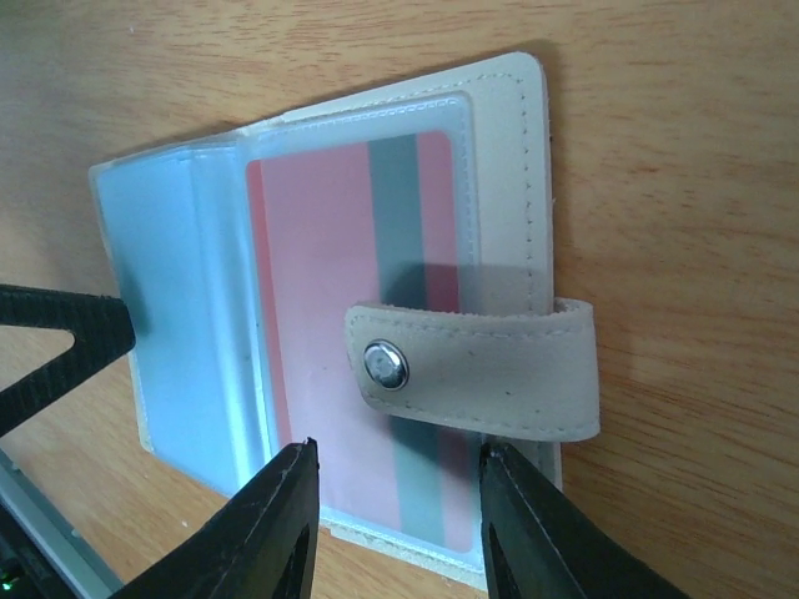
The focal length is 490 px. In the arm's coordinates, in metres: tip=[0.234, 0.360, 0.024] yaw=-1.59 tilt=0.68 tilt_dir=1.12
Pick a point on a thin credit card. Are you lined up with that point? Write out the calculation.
Thin credit card: pixel (353, 221)
Spot straight below the gripper: (415, 458)
Gap right in the image ≈ -0.014 m
Gap up in the image ≈ 0.048 m
Image right, in the arm's axes = (cos(yaw), sin(yaw)) = (cos(-1.59), sin(-1.59)) = (-0.019, -1.000)
Image up, in the arm's axes = (-sin(yaw), cos(yaw)) = (1.000, -0.019)
Move = gap right * image right + gap up * image up = -0.014 * (-0.019, -1.000) + 0.048 * (1.000, -0.019) = (0.048, 0.013) m
Target = tip + move = (0.234, 0.360) + (0.048, 0.013) = (0.282, 0.373) m
Distance to move = sqrt(0.048^2 + 0.013^2) = 0.050 m
Lined up (within 0.02 m)? 0.050 >= 0.02, so no
